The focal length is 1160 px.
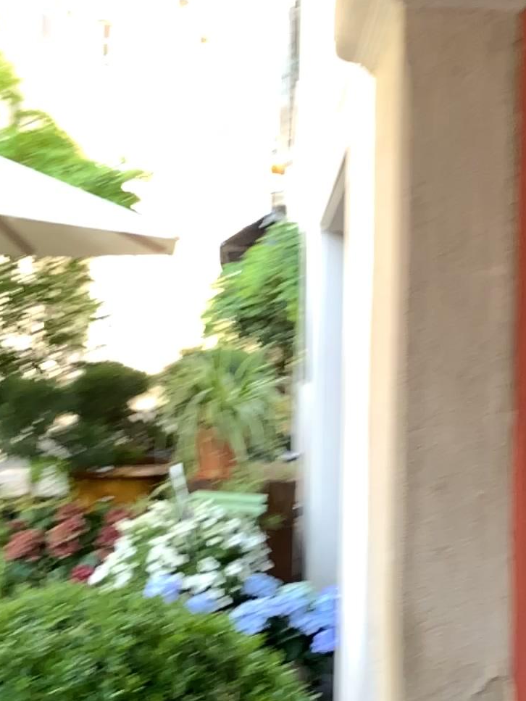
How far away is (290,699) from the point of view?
220cm

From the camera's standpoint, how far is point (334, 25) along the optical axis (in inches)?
83.9

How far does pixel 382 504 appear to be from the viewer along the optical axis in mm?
1764

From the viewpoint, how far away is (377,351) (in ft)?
5.85

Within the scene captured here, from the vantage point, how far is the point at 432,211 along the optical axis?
1762mm

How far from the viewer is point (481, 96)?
1.77m
